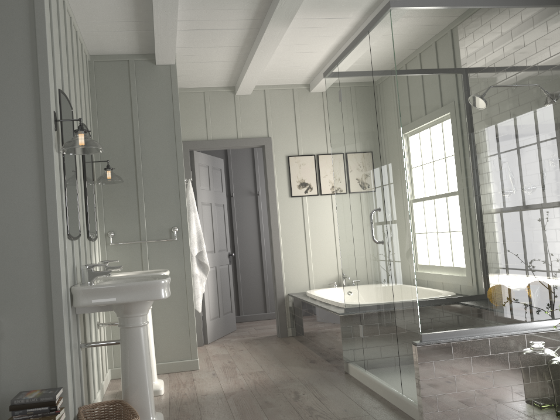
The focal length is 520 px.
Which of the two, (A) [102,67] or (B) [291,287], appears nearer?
(A) [102,67]

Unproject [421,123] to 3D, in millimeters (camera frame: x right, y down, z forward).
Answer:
(789, -482, 2979)

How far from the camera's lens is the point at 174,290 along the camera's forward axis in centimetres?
442

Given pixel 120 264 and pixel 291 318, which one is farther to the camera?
pixel 291 318

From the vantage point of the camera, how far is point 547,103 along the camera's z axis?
3.16m

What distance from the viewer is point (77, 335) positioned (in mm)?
2933

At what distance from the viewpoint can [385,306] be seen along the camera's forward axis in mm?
3326

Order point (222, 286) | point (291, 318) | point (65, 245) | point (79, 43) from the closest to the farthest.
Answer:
point (65, 245)
point (79, 43)
point (291, 318)
point (222, 286)

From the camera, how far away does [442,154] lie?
2.99 meters

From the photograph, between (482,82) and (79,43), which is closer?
(482,82)

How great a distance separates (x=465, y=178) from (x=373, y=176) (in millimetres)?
571

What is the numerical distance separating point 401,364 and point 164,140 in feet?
8.79

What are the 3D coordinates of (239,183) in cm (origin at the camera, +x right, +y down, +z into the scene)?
(-54, -36, 697)

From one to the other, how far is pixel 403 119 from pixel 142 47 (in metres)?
2.47

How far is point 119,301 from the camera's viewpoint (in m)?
2.78

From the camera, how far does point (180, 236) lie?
14.6 feet

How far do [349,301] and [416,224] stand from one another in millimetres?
1217

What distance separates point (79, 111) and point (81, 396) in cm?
199

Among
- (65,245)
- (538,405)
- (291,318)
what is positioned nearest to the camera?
(65,245)

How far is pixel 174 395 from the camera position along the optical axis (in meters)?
3.69

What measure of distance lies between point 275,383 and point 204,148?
8.98ft

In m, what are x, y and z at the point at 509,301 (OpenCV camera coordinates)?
(1.28, 0.51, 3.02)

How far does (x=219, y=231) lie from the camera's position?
607cm
